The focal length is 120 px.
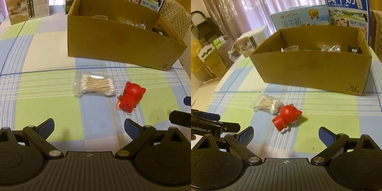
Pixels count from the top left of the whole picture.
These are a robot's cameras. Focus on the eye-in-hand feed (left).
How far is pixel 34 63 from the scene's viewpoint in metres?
0.27

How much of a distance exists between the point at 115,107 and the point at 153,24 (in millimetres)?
394

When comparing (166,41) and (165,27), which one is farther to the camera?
(165,27)

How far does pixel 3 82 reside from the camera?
0.758 feet

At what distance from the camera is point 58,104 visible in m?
0.24

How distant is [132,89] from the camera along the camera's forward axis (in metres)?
0.24

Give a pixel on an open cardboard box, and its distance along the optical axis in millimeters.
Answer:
[117, 42], 251 millimeters

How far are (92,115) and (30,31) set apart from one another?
36.7cm

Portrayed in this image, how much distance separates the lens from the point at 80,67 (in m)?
0.29

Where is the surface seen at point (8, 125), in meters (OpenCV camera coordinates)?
(-0.182, 0.066, 0.192)

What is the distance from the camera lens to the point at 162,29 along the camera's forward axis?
1.092 feet

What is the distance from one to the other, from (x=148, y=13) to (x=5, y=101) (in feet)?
1.79

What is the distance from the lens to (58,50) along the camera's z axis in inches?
11.96

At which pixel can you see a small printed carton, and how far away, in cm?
[27, 7], 30.0 cm

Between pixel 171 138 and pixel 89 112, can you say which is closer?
pixel 171 138

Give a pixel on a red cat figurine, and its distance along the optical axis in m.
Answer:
[130,98], 0.237 m

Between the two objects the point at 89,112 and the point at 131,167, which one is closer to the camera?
the point at 131,167

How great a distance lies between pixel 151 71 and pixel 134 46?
0.12 meters

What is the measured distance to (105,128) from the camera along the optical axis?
0.23m

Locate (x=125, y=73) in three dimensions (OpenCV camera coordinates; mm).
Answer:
(83, -60, 308)
